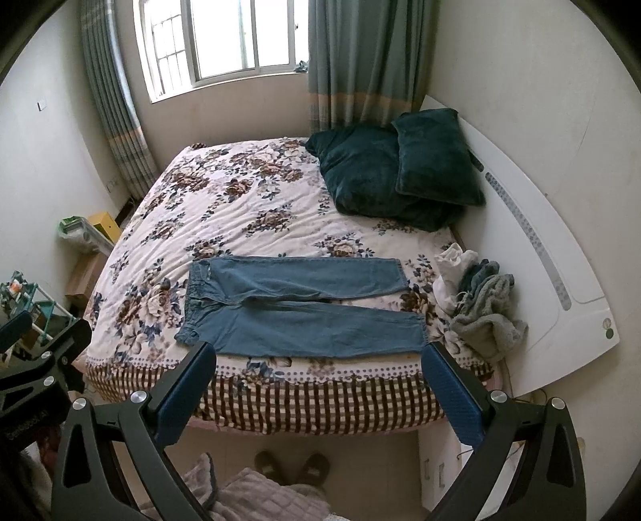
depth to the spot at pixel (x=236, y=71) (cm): 157.0
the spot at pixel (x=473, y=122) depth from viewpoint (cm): 100.8
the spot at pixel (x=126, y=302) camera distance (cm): 94.3
